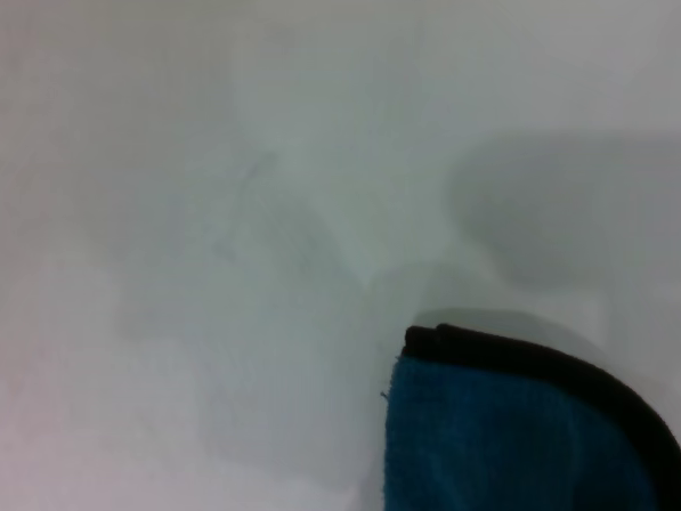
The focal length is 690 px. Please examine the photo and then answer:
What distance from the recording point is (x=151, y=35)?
231 millimetres

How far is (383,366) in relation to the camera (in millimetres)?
222

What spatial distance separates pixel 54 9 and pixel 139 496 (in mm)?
158

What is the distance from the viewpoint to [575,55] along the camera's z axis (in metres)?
0.246

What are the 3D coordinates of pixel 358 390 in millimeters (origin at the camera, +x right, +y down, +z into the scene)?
(6, 43, 220)

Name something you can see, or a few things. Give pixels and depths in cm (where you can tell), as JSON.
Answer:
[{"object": "blue rag", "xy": [513, 443]}, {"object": "white tabletop", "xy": [194, 203], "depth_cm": 22.4}]

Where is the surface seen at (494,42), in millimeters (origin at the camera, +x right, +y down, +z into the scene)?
(54, -75, 244)

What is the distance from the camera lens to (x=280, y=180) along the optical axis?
8.99 inches

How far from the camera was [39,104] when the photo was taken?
0.223m

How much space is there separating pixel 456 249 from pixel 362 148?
0.047 m

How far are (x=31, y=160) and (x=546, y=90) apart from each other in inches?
6.84

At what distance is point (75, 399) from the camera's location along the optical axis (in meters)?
0.211

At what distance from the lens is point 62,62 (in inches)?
8.89

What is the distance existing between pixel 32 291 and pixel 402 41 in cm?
14.6

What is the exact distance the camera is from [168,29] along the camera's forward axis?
9.12 inches
